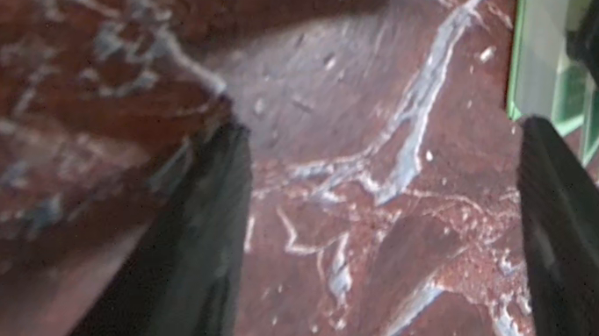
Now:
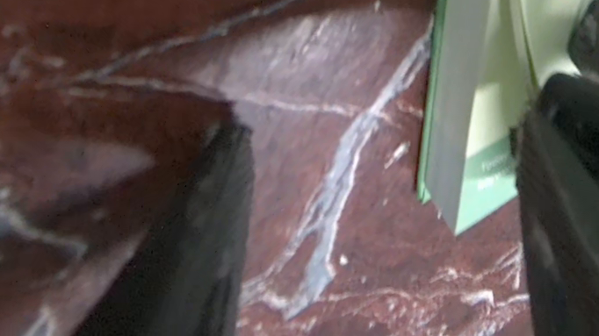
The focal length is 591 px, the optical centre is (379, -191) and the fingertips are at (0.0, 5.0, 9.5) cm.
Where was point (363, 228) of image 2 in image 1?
[448, 126]
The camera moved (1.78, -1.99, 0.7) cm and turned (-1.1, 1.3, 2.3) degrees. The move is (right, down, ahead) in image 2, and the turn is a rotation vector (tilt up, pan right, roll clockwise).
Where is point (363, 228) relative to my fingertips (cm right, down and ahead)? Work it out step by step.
Same point in image 1: (448, 126)
Lens distortion: small
With the camera's turn undone = (448, 126) rotated by (1.1, -1.3, -2.3) degrees = (446, 108)
Disparity in y = 108 − 228 = -120 px
Pixels from centre = 108 − (-191) = 299 px
Depth = (focal length × move down − pixels from centre × move ahead) / disparity = (591 × (-1.99) − 299 × 0.7) / (-120) = (-1176.09 − 209.3) / (-120) = -1385.39 / (-120) = 11.5 cm
Right of the camera ≈ -0.3 cm
Down from the camera ≈ 7.6 cm
Offset = (right, down, depth) − fingertips = (-0.3, 7.6, 11.5) − (0.0, 5.0, 9.5) = (-0.3, 2.6, 2.0) cm
Between the fingers? no
